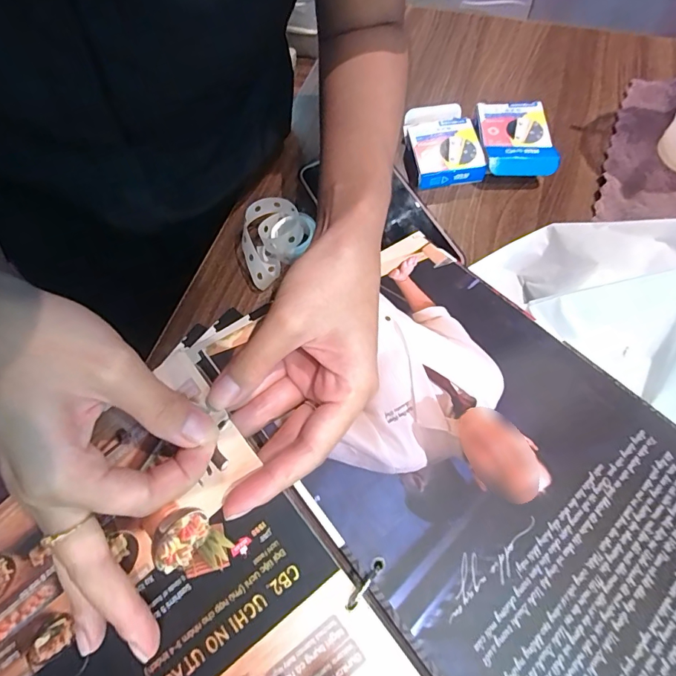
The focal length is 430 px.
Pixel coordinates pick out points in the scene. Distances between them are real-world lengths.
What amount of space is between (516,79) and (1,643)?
58.7 centimetres

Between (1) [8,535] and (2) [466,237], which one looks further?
(2) [466,237]

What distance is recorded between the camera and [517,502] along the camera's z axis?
23.4 centimetres

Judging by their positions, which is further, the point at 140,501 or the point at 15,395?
the point at 140,501

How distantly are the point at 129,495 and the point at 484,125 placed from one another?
1.295ft

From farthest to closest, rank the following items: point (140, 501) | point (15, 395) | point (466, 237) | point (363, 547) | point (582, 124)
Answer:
point (582, 124)
point (466, 237)
point (363, 547)
point (140, 501)
point (15, 395)

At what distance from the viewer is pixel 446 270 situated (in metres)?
0.32

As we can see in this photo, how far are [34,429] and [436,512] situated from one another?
0.18 m

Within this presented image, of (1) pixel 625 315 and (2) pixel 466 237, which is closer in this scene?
(1) pixel 625 315

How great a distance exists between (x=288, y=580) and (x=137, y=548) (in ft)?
0.25

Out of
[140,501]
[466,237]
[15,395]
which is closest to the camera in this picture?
[15,395]

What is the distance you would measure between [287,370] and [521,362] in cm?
15.0

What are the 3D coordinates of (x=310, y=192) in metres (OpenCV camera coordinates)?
(-0.025, -0.131, 0.375)

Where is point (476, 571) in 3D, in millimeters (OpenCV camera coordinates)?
(65, 108, 213)

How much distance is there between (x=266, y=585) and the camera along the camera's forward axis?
0.21 metres

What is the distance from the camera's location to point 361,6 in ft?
0.90

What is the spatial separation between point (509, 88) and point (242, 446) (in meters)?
0.44

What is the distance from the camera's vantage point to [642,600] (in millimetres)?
215

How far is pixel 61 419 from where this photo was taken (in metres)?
0.17

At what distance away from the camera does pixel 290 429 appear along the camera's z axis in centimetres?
22.2

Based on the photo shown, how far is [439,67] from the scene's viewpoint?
0.44m

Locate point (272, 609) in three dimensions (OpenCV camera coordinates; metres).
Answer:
(-0.030, 0.121, 0.205)

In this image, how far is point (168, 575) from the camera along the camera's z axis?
8.44 inches
